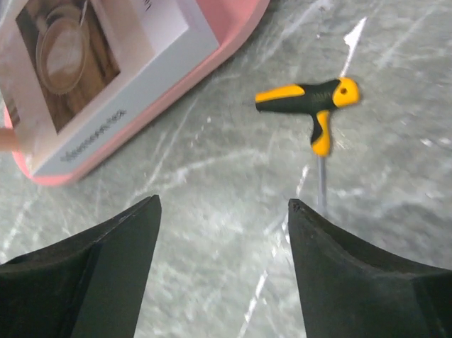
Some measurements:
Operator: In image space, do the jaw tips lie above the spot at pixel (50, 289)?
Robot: Yes.
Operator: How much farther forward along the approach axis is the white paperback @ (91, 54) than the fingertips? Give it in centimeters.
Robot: Something like 14.9cm.
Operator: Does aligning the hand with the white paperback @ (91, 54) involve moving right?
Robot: No
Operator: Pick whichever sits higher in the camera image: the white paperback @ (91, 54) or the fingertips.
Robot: The white paperback @ (91, 54) is higher in the camera image.
